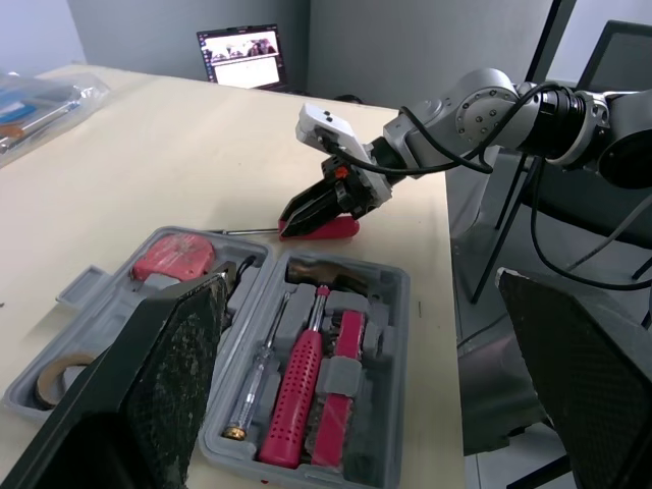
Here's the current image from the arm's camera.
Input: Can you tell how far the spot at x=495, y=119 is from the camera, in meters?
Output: 0.328 m
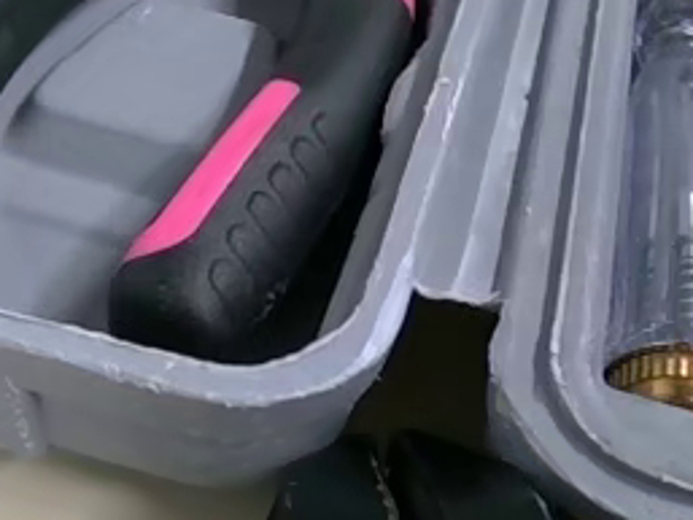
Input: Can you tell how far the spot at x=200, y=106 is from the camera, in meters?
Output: 0.120 m
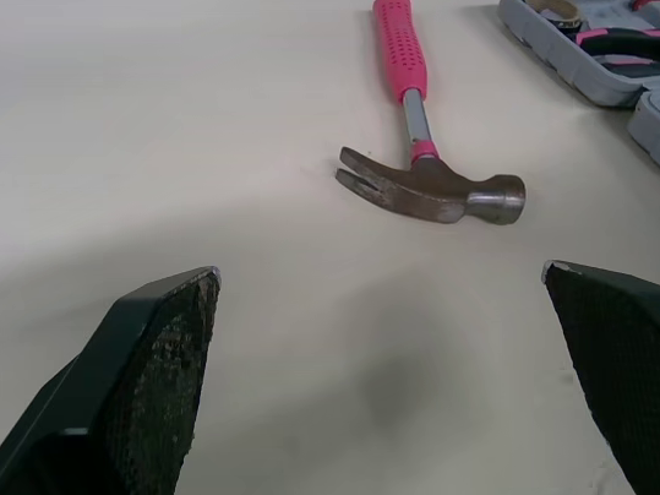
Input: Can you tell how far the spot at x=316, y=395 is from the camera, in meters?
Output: 0.134 m
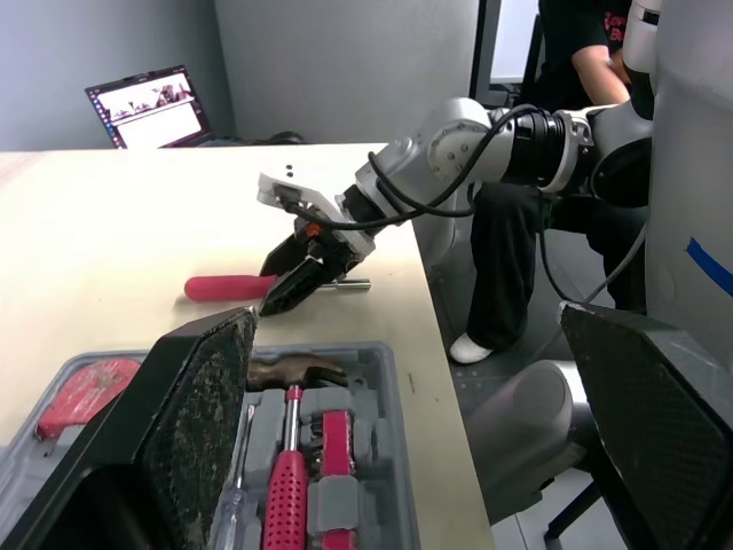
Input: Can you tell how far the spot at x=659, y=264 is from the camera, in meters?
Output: 0.249 m
